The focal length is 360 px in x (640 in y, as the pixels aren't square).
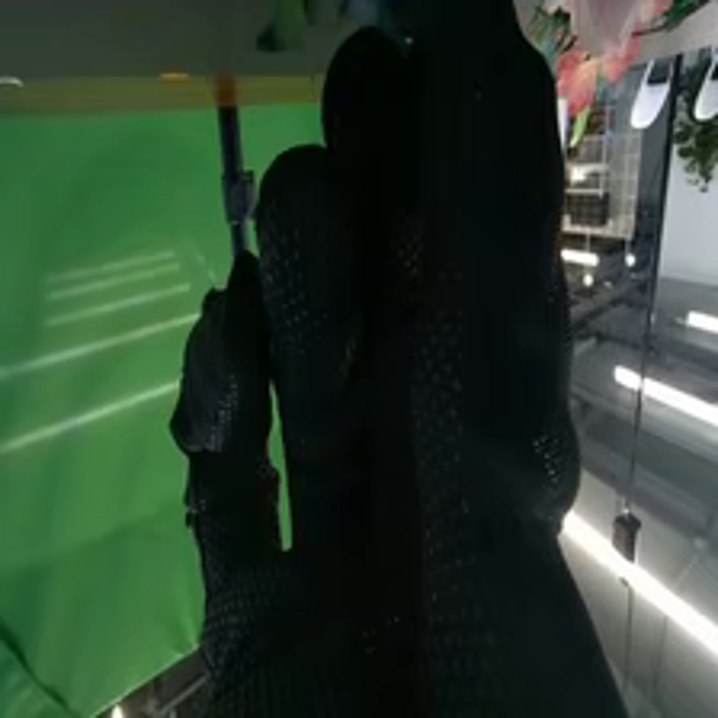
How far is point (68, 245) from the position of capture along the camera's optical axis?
3.254 feet

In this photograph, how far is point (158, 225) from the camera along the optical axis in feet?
3.634

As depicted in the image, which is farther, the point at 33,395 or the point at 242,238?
the point at 33,395

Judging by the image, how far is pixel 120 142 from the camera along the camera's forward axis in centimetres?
102.9

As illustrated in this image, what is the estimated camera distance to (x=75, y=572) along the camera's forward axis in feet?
3.650

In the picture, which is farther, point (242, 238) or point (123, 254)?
point (123, 254)

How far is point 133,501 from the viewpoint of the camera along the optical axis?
1175mm

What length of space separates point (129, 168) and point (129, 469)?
1.739 feet

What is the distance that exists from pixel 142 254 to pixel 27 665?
2.512 ft

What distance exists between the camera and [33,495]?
3.365 ft

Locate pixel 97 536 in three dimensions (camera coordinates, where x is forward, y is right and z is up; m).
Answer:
(1.134, -0.836, -0.322)

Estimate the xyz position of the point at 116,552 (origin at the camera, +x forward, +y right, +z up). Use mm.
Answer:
(1172, -801, -362)

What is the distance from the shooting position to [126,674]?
4.062 ft

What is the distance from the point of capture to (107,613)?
3.871 ft

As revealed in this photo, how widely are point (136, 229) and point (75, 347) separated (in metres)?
0.253

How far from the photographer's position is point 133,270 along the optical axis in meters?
1.084

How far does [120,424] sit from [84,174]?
1.390 ft

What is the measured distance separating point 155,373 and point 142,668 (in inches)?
23.97

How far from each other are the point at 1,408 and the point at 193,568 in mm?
613

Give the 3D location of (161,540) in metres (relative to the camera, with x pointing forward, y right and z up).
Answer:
(1.244, -0.693, -0.358)
